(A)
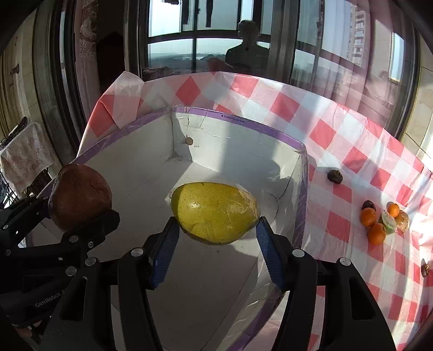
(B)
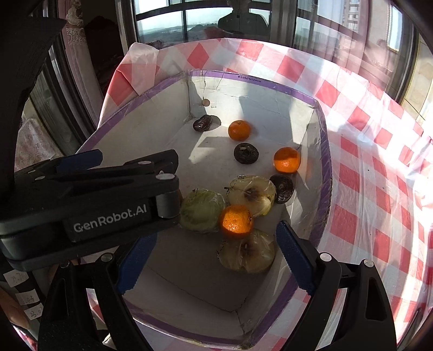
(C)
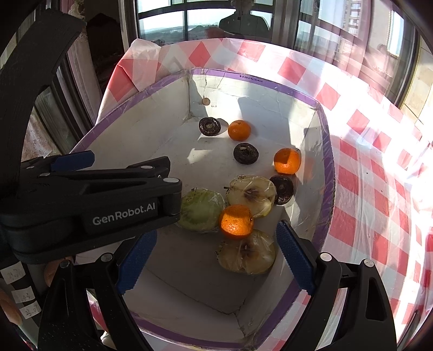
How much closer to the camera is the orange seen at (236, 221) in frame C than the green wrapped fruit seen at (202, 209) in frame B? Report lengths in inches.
1.3 inches

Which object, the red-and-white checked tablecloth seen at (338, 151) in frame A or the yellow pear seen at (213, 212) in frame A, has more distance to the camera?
the red-and-white checked tablecloth

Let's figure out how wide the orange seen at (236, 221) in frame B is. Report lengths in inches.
1.4 inches

